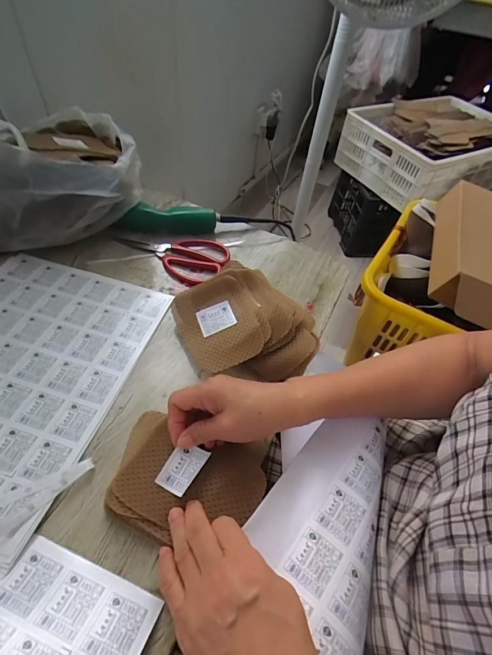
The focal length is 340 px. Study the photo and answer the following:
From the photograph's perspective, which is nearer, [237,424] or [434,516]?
[434,516]

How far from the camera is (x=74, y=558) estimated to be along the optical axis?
0.963ft

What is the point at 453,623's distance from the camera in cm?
19.5

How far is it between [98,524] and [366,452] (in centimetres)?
26.6

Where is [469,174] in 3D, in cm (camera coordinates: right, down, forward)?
(82.9, -57.0, 126.8)

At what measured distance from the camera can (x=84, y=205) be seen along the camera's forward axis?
505mm

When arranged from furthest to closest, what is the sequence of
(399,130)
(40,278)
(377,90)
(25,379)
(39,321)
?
(377,90)
(399,130)
(40,278)
(39,321)
(25,379)

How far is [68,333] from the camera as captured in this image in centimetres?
44.5

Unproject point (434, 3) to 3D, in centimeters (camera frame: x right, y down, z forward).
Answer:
(34.6, -59.8, 62.9)

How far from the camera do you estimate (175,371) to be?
42.4 centimetres

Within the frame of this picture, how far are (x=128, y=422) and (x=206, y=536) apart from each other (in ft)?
0.55

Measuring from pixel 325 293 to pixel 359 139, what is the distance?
1092 mm

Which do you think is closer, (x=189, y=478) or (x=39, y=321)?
(x=189, y=478)

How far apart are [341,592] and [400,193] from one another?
129.9 cm

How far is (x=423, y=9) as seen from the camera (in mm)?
623

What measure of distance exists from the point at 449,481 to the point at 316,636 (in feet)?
0.48

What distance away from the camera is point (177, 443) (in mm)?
324

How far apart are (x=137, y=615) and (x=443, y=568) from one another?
23.0 centimetres

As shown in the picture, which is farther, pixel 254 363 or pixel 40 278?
pixel 40 278

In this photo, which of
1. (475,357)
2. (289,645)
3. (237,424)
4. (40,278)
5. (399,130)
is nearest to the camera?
(289,645)

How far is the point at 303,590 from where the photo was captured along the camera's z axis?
26.1 cm

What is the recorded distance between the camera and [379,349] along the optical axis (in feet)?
2.97

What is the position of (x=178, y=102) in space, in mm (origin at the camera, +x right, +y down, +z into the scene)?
(-214, -715, 1083)
